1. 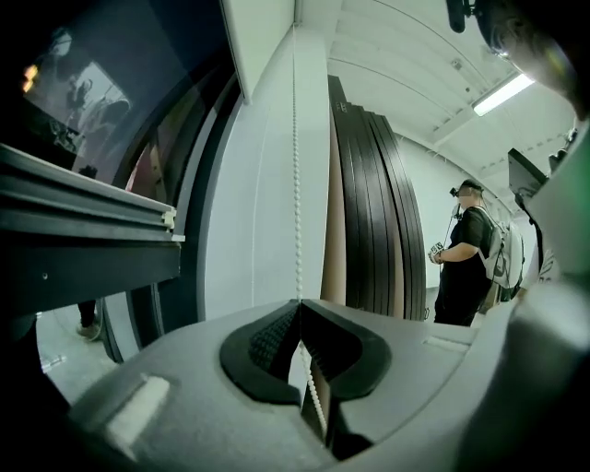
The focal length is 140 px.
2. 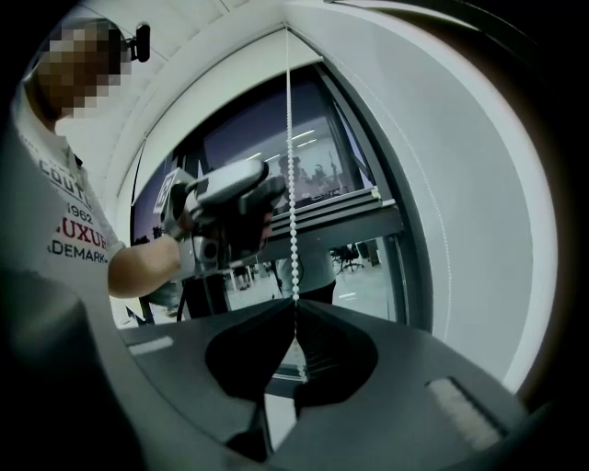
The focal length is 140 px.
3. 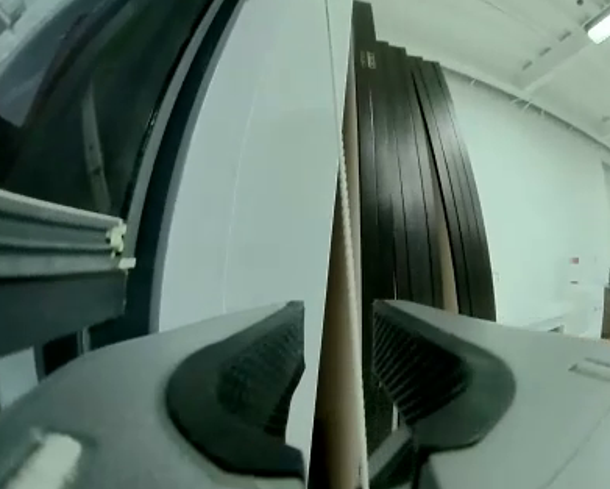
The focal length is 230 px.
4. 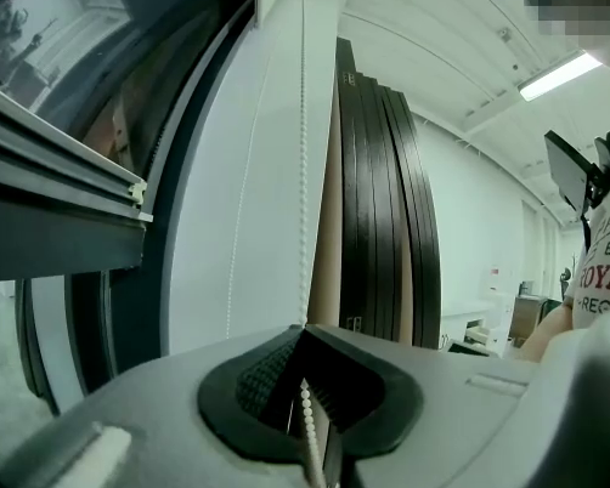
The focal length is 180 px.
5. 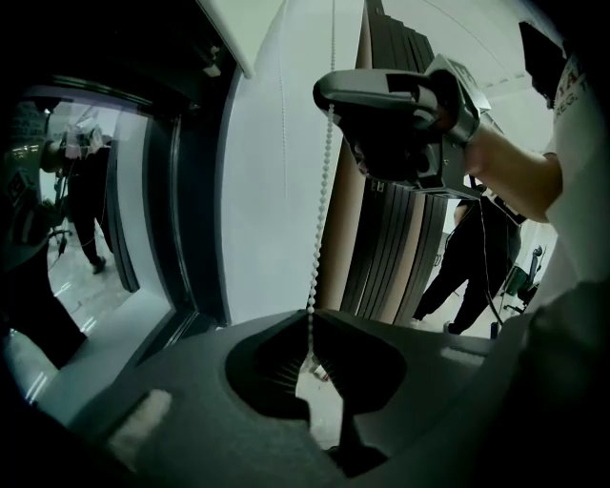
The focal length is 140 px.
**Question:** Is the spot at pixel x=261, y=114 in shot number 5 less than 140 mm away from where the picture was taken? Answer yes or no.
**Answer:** no

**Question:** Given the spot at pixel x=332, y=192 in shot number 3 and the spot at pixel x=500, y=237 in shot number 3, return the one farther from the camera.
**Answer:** The spot at pixel x=500, y=237 in shot number 3 is the more distant one.

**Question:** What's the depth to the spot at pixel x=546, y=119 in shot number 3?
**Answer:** Its depth is about 1584 mm.

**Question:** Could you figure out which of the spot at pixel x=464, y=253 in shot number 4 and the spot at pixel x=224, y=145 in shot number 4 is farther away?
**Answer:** The spot at pixel x=464, y=253 in shot number 4 is further.

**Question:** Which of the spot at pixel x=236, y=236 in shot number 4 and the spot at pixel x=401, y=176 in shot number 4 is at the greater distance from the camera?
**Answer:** Farther: the spot at pixel x=401, y=176 in shot number 4

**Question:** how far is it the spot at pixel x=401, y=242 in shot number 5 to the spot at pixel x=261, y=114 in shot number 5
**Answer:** The distance is about 561 mm.

